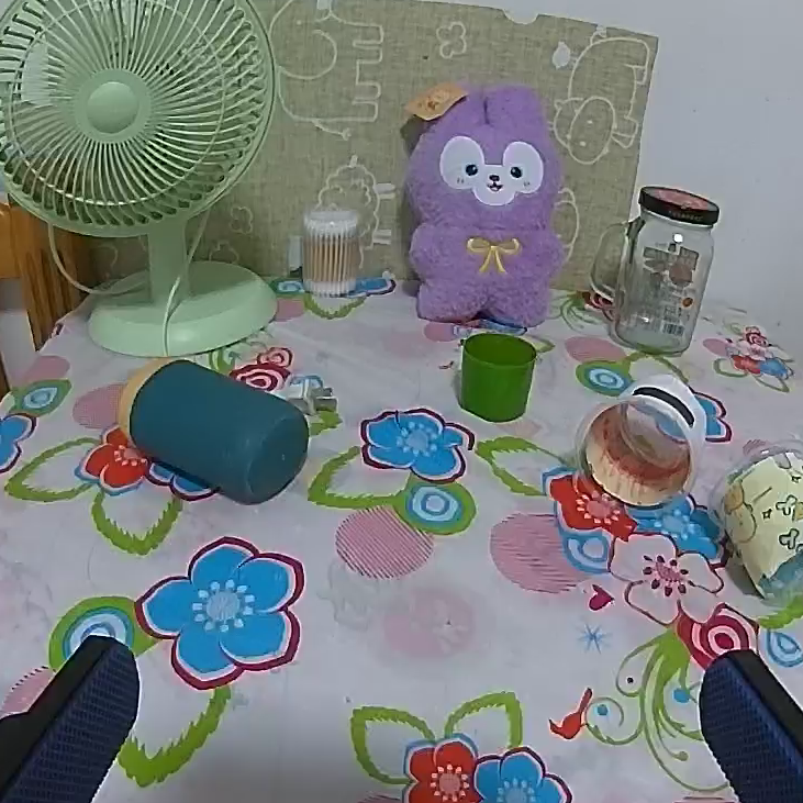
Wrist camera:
If the robot picked up the green desk fan, would it need to carry it left or right to reach the small green cup at 498,374? Answer in JSON.
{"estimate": "right"}
Would a person carrying the small green cup at 498,374 over to the white cup at 640,443 have to move it toward the right or the left side of the photo? Answer in JSON.
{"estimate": "right"}
Is the teal cup at 220,432 narrow enough to be grasped by fingers that can open only to 2.8 centimeters? Answer in JSON.
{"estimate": false}
The purple plush rabbit stays where it is. Does the white cup at 640,443 need to be moved left or right to reach it? Answer in JSON.
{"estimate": "left"}
Which direction, right or left, would a robot push the purple plush rabbit to get it to the cotton-swab pot at 330,251? Answer in JSON.
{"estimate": "left"}
